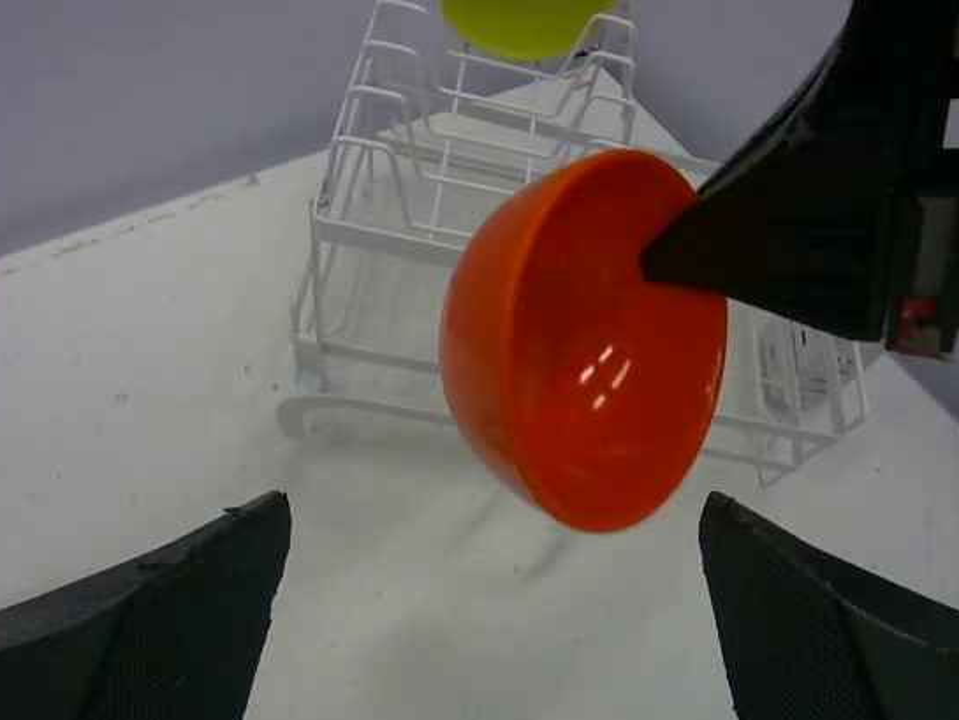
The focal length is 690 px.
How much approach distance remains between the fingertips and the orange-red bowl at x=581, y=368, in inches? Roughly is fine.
4 in
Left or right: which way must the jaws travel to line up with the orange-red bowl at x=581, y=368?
right
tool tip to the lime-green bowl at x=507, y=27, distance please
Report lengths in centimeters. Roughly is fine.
38 cm
